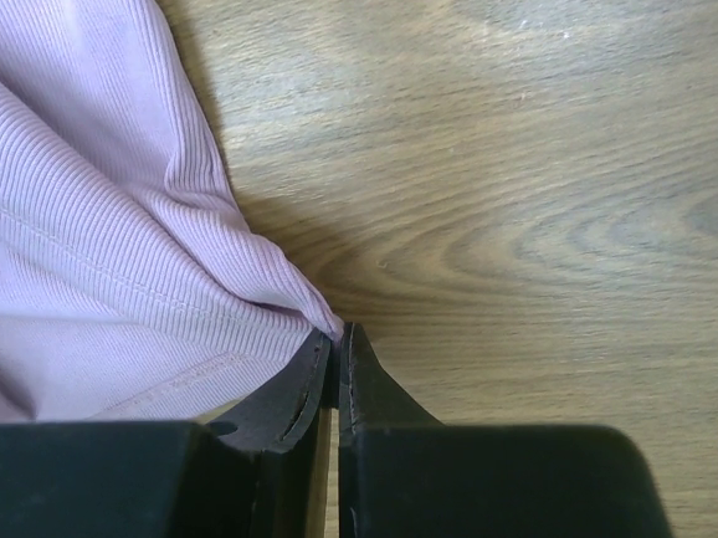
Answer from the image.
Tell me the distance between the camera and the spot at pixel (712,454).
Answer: Maybe 15.6 cm.
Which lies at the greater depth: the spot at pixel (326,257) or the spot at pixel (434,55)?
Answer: The more distant is the spot at pixel (326,257).
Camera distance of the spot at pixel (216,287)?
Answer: Somewhere near 14.3 cm.
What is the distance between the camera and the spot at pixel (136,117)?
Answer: Close to 14.5 cm.
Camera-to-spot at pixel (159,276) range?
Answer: Roughly 14.2 cm from the viewpoint.
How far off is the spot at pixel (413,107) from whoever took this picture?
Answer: Approximately 13.9 cm.
